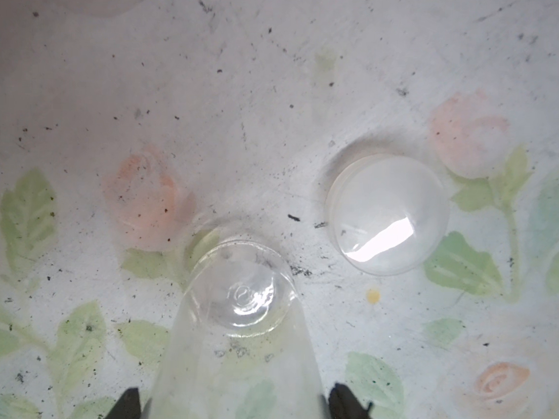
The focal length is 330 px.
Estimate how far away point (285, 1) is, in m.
0.15
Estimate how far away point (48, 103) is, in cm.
15.6
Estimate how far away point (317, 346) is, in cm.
18.8
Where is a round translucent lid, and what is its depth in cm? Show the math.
Pixel: (387, 199)
Opposite edges: (327, 214), (448, 214)
Size in pixels = 448 - 327 = 121 px
Real size ≈ 6.3 cm
Depth = focal length × real size / size in pixels = 330 × 6.3 / 121 = 17.2 cm
